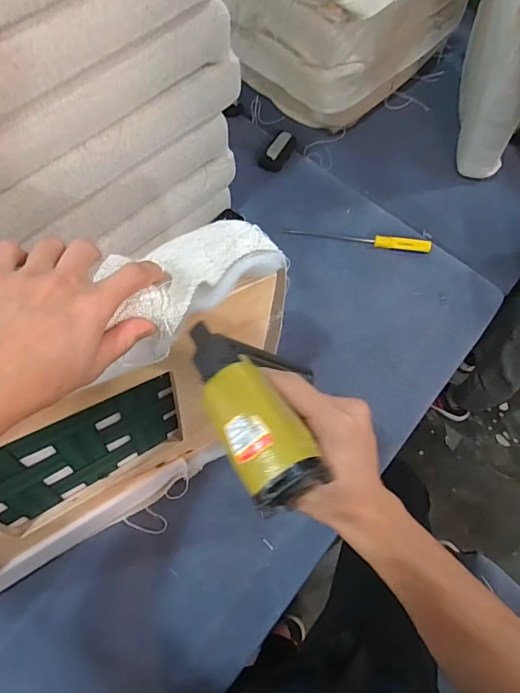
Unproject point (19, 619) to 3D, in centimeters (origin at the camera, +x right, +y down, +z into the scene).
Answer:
(-35.5, 40.3, 64.2)

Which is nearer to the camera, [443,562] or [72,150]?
[443,562]

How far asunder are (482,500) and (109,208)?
1.521 m

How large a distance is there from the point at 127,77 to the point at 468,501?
5.154 feet

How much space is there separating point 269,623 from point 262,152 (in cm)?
93.2

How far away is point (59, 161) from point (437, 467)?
58.60 inches

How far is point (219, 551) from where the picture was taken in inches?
26.75

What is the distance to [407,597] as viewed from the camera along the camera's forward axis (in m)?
0.342

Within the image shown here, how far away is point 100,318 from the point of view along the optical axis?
0.985ft

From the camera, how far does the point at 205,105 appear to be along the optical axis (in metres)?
0.659

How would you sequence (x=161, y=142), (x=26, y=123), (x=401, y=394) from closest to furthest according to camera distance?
1. (x=26, y=123)
2. (x=161, y=142)
3. (x=401, y=394)

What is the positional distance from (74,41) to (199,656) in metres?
0.782

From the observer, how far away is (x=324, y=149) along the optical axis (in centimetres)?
102.9

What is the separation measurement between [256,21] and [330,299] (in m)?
0.598

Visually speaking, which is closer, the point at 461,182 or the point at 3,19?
the point at 3,19

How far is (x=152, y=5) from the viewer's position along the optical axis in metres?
0.480

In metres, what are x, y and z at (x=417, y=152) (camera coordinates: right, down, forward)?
(0.378, -0.465, 1.044)

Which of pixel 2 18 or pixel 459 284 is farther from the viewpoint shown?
pixel 459 284

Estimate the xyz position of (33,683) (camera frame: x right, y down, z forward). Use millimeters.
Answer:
(-321, 477, 618)

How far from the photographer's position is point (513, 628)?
0.335 metres

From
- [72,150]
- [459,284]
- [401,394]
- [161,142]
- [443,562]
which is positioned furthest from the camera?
[459,284]

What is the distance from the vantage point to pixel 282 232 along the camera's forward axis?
0.913 m

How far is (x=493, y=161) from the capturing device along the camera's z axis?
3.153 feet
